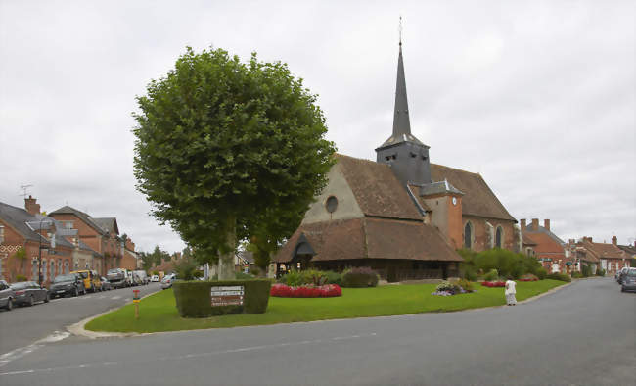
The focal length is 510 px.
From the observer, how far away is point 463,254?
152 ft

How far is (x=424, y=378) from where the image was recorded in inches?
300

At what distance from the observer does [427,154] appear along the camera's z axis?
166 ft

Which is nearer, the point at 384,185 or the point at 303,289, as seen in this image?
the point at 303,289

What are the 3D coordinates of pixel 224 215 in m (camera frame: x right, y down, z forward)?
(-3.59, 0.85, 19.44)

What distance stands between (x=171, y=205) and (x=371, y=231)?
2125 centimetres

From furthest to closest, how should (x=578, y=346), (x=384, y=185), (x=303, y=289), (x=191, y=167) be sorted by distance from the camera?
(x=384, y=185)
(x=303, y=289)
(x=191, y=167)
(x=578, y=346)

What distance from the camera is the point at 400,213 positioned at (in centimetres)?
4294

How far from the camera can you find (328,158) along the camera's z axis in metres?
22.3

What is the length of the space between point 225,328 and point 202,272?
4898 cm

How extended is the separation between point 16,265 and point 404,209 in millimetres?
32961

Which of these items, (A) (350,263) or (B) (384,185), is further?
(B) (384,185)

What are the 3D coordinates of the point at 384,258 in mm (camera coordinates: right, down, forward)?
(4741, 4670, 36281)

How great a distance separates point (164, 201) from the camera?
1916 centimetres

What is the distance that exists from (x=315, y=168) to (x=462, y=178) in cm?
4228

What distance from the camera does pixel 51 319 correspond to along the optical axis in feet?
65.6

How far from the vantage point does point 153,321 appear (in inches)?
648

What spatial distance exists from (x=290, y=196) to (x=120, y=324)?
25.1 ft

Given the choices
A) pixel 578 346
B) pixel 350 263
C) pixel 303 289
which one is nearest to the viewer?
pixel 578 346

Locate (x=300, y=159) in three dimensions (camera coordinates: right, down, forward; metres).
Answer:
(-0.64, -1.25, 18.78)

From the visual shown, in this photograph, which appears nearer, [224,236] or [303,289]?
[224,236]

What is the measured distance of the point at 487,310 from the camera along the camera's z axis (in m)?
21.9

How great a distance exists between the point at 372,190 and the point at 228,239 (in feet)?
81.4
